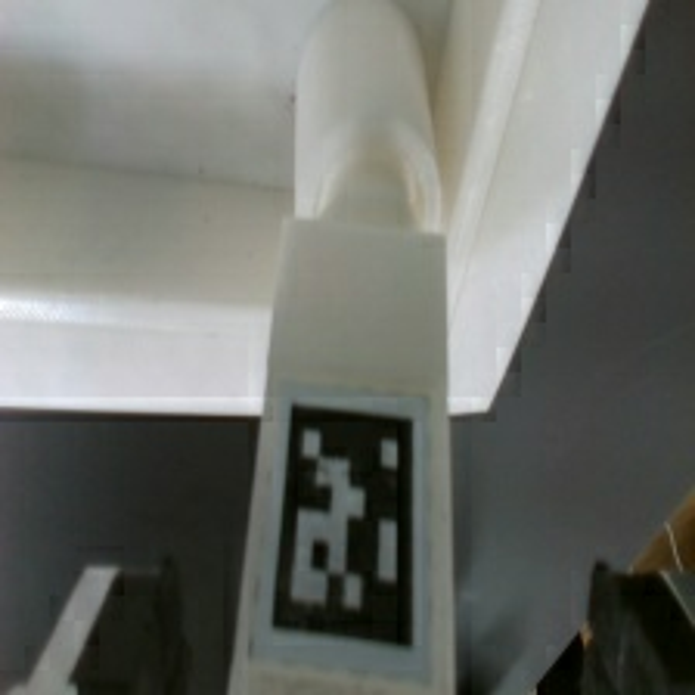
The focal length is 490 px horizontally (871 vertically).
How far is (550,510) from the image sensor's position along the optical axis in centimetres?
24.8

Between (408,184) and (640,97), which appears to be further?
(640,97)

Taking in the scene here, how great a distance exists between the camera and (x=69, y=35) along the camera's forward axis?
0.114 m

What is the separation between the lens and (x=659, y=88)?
0.137m

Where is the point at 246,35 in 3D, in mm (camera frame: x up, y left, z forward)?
(41, 25, 118)

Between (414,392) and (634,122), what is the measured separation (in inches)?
3.94

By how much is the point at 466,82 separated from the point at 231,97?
0.193ft

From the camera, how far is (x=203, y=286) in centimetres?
12.3

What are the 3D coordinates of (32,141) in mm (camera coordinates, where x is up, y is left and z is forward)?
(29, 82, 127)

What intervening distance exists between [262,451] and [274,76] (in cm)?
6.4

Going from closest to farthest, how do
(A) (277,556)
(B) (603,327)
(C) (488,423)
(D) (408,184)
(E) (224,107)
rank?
(A) (277,556) < (D) (408,184) < (E) (224,107) < (B) (603,327) < (C) (488,423)

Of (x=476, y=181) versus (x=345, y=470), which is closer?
(x=345, y=470)

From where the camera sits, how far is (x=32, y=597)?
24.6 cm

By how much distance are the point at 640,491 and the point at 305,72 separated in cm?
21.8

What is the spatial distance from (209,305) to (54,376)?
45 millimetres

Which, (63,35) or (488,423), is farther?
(488,423)

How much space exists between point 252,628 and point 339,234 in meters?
0.043

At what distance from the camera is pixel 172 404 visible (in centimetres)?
13.8

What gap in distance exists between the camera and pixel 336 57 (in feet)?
0.357

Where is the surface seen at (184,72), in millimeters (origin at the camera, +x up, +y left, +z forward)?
(37, 41, 121)

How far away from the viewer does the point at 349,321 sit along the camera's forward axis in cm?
8.8

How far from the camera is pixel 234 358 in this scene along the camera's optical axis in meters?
0.131

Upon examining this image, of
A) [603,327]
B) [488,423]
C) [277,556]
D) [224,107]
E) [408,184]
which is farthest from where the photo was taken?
[488,423]
